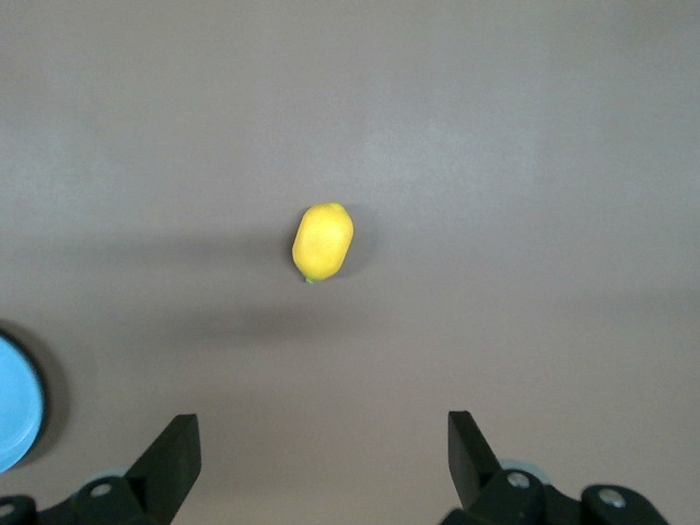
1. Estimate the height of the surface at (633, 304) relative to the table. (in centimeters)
Roughly 0.0 cm.
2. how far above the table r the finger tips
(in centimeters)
Roughly 34.5 cm.
